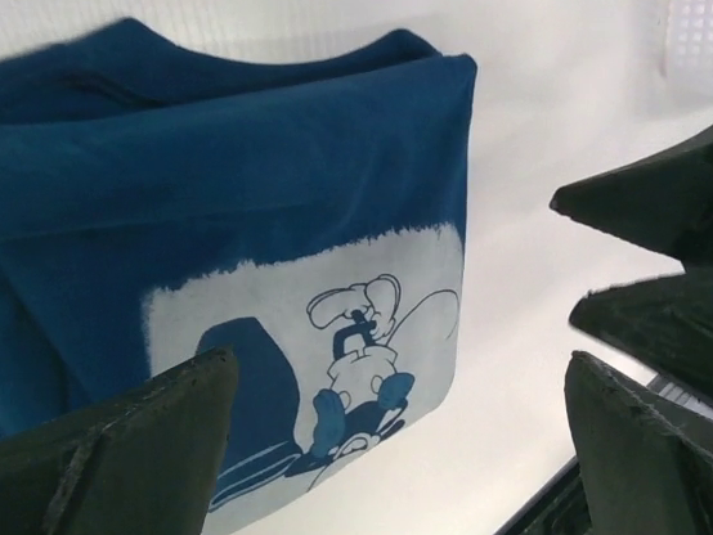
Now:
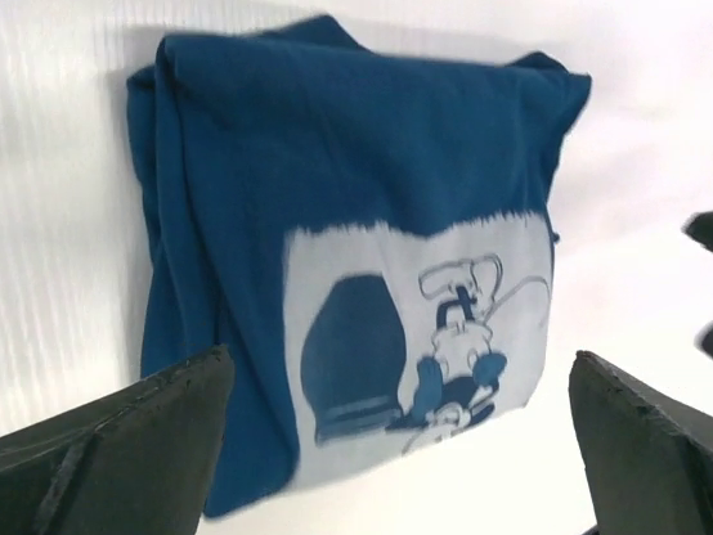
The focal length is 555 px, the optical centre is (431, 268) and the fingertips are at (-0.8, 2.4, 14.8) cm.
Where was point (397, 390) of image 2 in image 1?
[293, 431]
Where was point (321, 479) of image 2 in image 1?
[225, 531]
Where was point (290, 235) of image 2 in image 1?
[147, 299]
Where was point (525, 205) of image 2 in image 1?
[422, 218]
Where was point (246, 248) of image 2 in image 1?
[93, 325]
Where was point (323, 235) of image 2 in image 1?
[184, 291]
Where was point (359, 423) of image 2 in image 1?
[255, 475]
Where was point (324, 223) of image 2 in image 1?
[183, 277]
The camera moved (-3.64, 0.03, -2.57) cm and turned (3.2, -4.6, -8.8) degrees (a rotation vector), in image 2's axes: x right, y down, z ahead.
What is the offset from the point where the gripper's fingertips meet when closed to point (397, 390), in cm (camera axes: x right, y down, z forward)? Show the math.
In image 1: (293, 431)
Lens distortion: small
Corrected for the turn = (293, 431) rotated by (-3.2, 4.6, 8.8) degrees = (312, 442)
Shift in x = 312 - 397 = -85 px
Pixels from centre = 312 - 431 = -119 px
Depth = (focal length * move right - pixels from centre * move ahead) / shift = (555 * (-3.64) - (-119) * (-2.57)) / (-85) = (-2020.2 - 305.83) / (-85) = -2326.03 / (-85) = 27.4 cm
Right of the camera = (x - centre x) * depth / focal length = (397 - 431) * 27.4 / 555 = -1.7 cm
Down from the camera = (y - centre y) * depth / focal length = (390 - 268) * 27.4 / 555 = 6.0 cm
From the fingertips = (right, down, depth) - fingertips = (-1.7, 6.0, 27.4) - (-0.8, 2.4, 14.8) = (-0.9, 3.6, 12.6) cm
Between the fingers? no
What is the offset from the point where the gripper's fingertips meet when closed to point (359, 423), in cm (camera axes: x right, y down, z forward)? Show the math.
In image 1: (255, 475)
Lens distortion: small
Corrected for the turn = (255, 475) rotated by (-3.2, 4.6, 8.8) degrees = (268, 479)
Shift in x = 268 - 359 = -91 px
Pixels from centre = 268 - 431 = -163 px
Depth = (focal length * move right - pixels from centre * move ahead) / shift = (555 * (-3.64) - (-163) * (-2.57)) / (-91) = (-2020.2 - 418.91) / (-91) = -2439.11 / (-91) = 26.8 cm
Right of the camera = (x - centre x) * depth / focal length = (359 - 431) * 26.8 / 555 = -3.5 cm
Down from the camera = (y - centre y) * depth / focal length = (423 - 268) * 26.8 / 555 = 7.5 cm
From the fingertips = (right, down, depth) - fingertips = (-3.5, 7.5, 26.8) - (-0.8, 2.4, 14.8) = (-2.7, 5.1, 12.0) cm
Between the fingers? no
